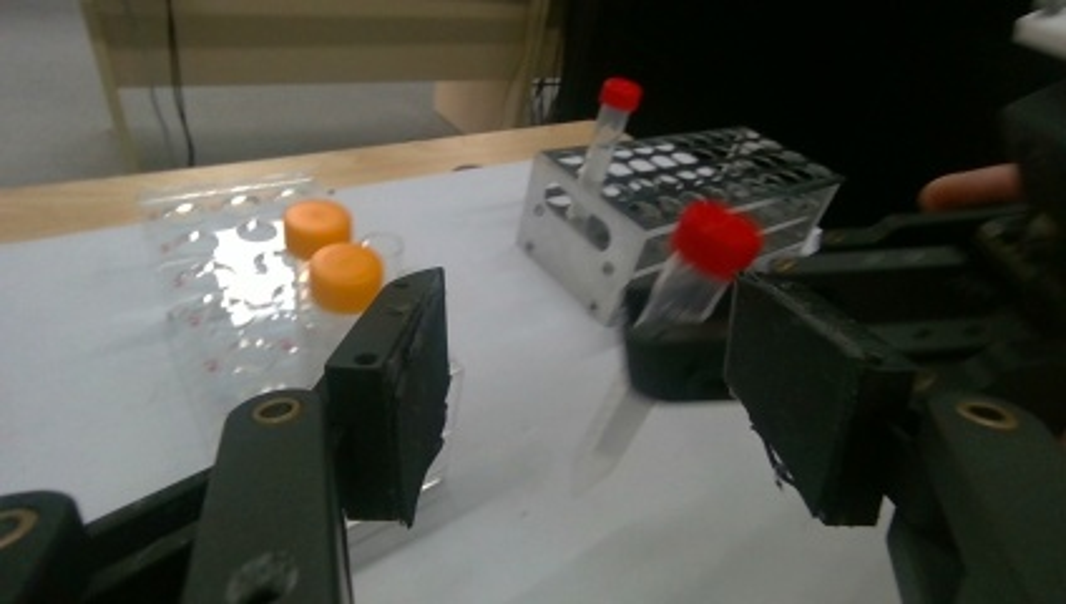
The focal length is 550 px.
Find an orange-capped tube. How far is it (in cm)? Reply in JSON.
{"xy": [315, 217], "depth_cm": 16.9}
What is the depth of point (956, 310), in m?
0.152
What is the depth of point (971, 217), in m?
0.160
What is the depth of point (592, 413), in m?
0.291
